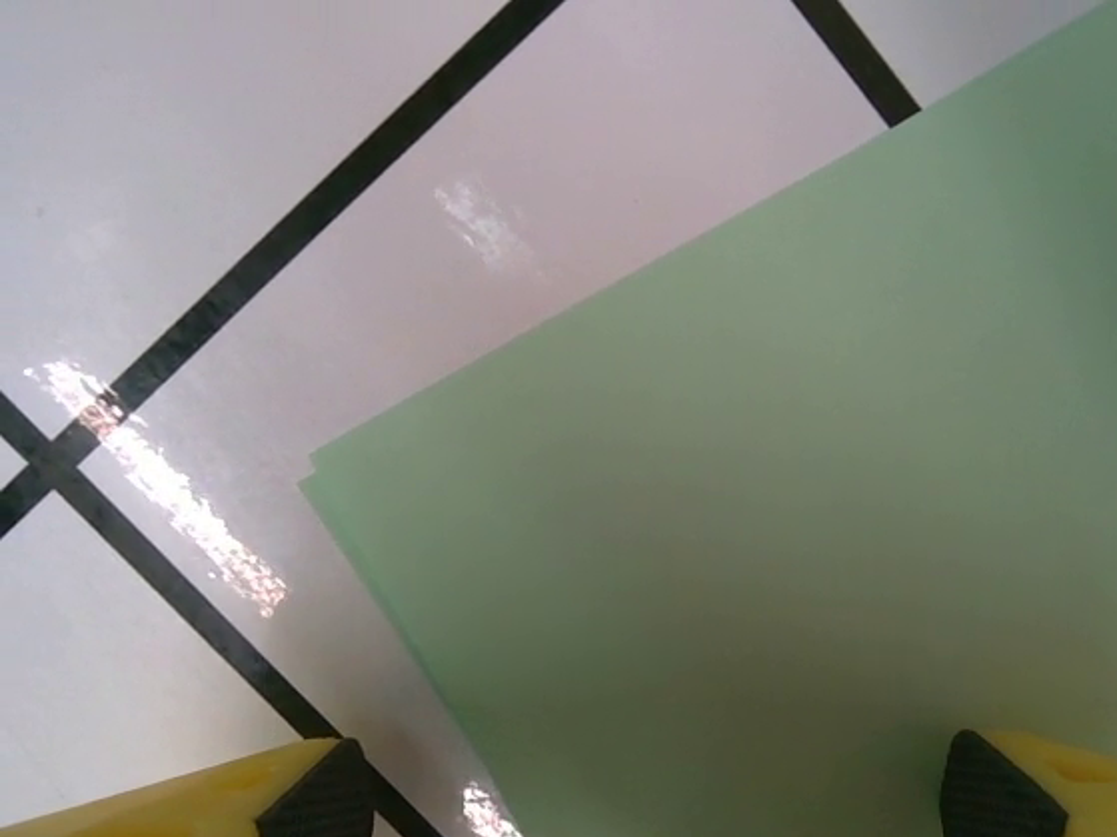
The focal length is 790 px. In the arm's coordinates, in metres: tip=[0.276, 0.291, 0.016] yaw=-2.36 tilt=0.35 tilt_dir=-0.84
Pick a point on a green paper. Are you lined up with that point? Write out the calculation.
Green paper: at (904, 464)
Going straight down, the gripper lands at: (654, 757)
Error right in the image ≈ 0.030 m
Error up in the image ≈ 0.036 m
Image right, in the arm's axes = (cos(yaw), sin(yaw)) = (cos(-2.36), sin(-2.36)) = (-0.710, -0.704)
Image up, in the arm's axes = (-sin(yaw), cos(yaw)) = (0.704, -0.710)
Move = error right × image right + error up × image up = 0.030 × (-0.710, -0.704) + 0.036 × (0.704, -0.710) = (0.004, -0.047) m
Goal = tip + move = (0.276, 0.291) + (0.004, -0.047) = (0.280, 0.244) m
Distance to move = √(0.004² + (-0.047)²) = 0.047 m
Lined up (within 0.02 m)? 0.047 ≥ 0.02, so no
